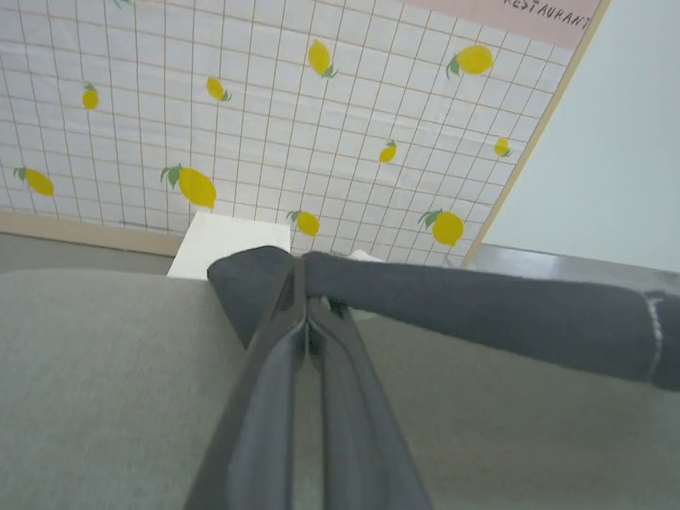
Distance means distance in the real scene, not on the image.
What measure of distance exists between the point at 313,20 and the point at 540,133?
52.2 cm

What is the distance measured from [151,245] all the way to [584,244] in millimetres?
1320

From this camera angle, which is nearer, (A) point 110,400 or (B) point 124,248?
(A) point 110,400

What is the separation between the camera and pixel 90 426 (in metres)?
0.179

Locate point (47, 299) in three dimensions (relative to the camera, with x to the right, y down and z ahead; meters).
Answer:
(-0.231, 0.036, 0.245)

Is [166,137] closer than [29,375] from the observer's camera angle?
No

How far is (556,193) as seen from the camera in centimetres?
109.0

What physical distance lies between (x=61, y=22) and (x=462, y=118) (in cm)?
76.5

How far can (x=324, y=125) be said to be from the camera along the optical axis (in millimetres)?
696

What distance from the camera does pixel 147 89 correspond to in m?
0.602

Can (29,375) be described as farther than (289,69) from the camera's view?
No

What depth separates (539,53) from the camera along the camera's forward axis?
67.6 cm

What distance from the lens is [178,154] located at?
68.6cm

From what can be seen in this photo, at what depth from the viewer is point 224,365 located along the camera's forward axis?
0.234 meters

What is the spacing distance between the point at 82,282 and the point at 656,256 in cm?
165.8

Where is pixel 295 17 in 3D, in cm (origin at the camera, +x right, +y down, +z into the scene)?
(-7.7, -41.2, 57.8)

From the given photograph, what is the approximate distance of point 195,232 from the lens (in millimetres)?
712

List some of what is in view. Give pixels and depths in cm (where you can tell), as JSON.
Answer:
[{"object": "garment", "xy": [479, 312]}, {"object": "lemon-print grid panel", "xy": [195, 106], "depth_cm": 63.5}, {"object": "grey table", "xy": [19, 369], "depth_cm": 19.3}]
